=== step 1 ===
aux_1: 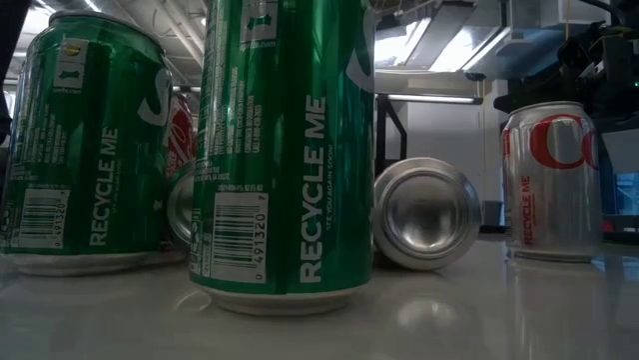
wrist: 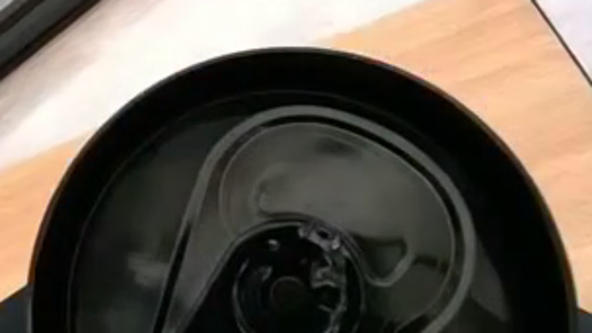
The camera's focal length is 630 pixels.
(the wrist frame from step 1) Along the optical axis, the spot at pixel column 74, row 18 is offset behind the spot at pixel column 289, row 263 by 0.25 m.
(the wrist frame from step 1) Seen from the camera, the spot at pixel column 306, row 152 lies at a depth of 0.07 m.
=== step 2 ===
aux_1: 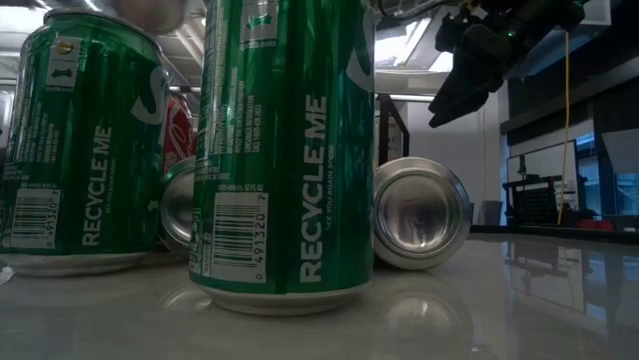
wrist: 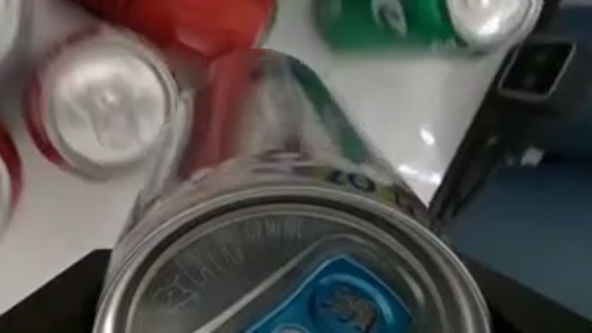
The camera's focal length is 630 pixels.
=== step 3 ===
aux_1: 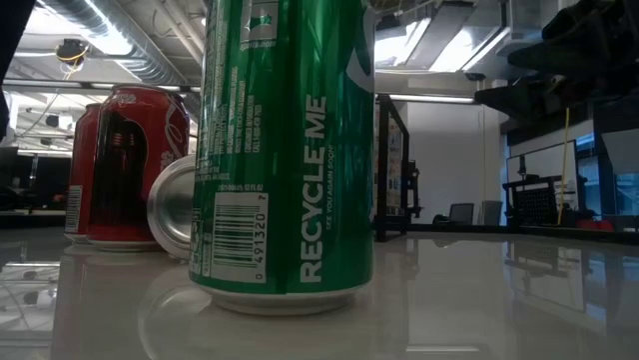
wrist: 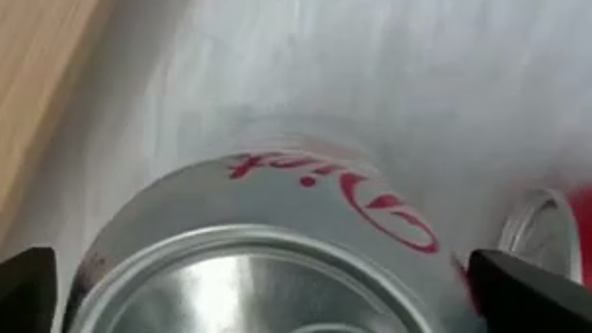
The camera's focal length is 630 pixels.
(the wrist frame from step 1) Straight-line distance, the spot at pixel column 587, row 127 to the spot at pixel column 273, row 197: 0.22 m.
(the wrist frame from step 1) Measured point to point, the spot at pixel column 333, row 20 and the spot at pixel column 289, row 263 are 0.27 m apart.
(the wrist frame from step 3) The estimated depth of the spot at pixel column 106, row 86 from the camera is 0.20 m.
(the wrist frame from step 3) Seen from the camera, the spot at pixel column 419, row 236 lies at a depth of 0.09 m.
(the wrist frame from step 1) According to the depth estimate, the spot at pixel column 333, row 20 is 0.32 m from the camera.
